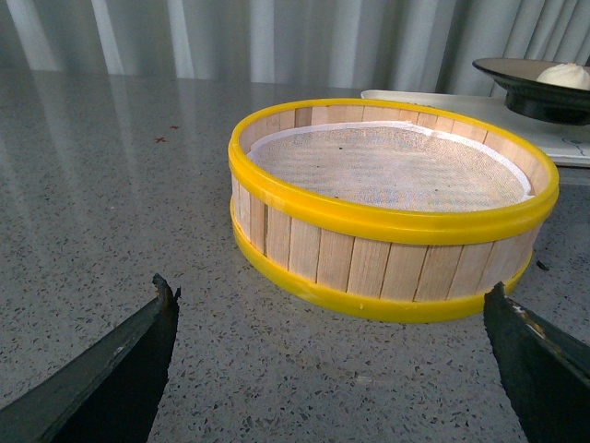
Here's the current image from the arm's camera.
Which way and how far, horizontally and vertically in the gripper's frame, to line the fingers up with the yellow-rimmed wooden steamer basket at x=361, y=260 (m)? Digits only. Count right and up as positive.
(0.025, -0.037)
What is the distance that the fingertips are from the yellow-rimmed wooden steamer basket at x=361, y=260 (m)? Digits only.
0.086
